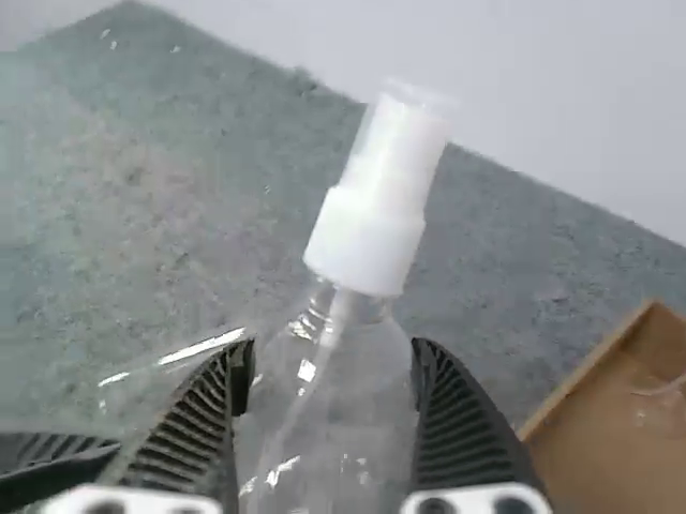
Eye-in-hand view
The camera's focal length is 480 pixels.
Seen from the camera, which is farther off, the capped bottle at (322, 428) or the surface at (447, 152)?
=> Looks like the surface at (447, 152).
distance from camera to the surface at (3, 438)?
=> I'd say 13.2 cm.
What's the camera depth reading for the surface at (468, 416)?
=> Approximately 9.9 cm.
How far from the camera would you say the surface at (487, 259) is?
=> It's about 42.8 cm away.
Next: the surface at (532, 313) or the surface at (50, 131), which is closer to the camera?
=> It's the surface at (532, 313).
